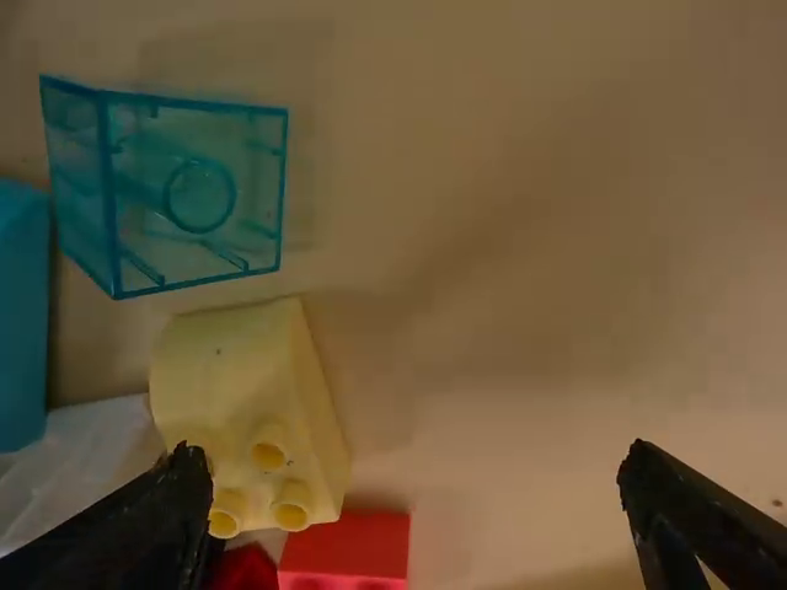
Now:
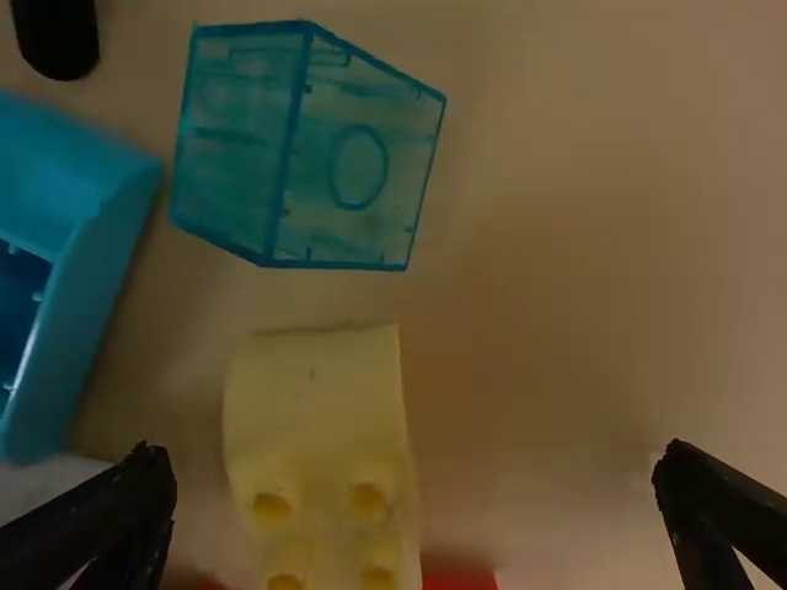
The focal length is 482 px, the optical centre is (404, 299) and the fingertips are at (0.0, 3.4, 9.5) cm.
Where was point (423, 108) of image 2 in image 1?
[262, 127]
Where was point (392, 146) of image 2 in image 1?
[236, 168]
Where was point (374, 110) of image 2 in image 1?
[206, 141]
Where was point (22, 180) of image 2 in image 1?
out of view
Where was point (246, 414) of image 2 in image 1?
[169, 395]
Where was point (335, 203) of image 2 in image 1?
[184, 230]
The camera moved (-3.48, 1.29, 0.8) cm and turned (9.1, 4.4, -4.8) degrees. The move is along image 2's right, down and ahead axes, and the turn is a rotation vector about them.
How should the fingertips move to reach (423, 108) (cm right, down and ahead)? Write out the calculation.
Same point in image 1: (262, 127)
Lens distortion: small
Corrected for the turn = (262, 127) rotated by (-9.1, -4.4, 4.8) degrees = (240, 194)
Parallax in x = 240 − 423 = -183 px
Pixels from centre = 240 − 404 = -164 px
Depth = (focal length × move right − pixels from centre × move ahead) ÷ parallax = (482 × (-3.48) − (-164) × 0.8) ÷ (-183) = (-1677.36 − (-131.2)) ÷ (-183) = -1546.16 ÷ (-183) = 8.4 cm
Right of the camera = (x − centre x) × depth ÷ focal length = (423 − 404) × 8.4 ÷ 482 = 0.3 cm
Down from the camera = (y − centre y) × depth ÷ focal length = (108 − 299) × 8.4 ÷ 482 = -3.3 cm
Offset = (right, down, depth) − fingertips = (0.3, -3.3, 8.4) − (0.0, 3.4, 9.5) = (0.3, -6.7, -1.1) cm
Between the fingers? no
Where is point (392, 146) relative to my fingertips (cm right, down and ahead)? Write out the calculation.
Same point in image 1: (236, 168)
Lens distortion: small
Corrected for the turn = (236, 168) rotated by (-9.1, -4.4, 4.8) degrees = (208, 230)
Parallax in x = 208 − 392 = -184 px
Pixels from centre = 208 − 404 = -196 px
Depth = (focal length × move right − pixels from centre × move ahead) ÷ parallax = (482 × (-3.48) − (-196) × 0.8) ÷ (-184) = (-1677.36 − (-156.8)) ÷ (-184) = -1520.56 ÷ (-184) = 8.3 cm
Right of the camera = (x − centre x) × depth ÷ focal length = (392 − 404) × 8.3 ÷ 482 = -0.2 cm
Down from the camera = (y − centre y) × depth ÷ focal length = (146 − 299) × 8.3 ÷ 482 = -2.6 cm
Offset = (right, down, depth) − fingertips = (-0.2, -2.6, 8.3) − (0.0, 3.4, 9.5) = (-0.2, -6.0, -1.2) cm
Between the fingers? no
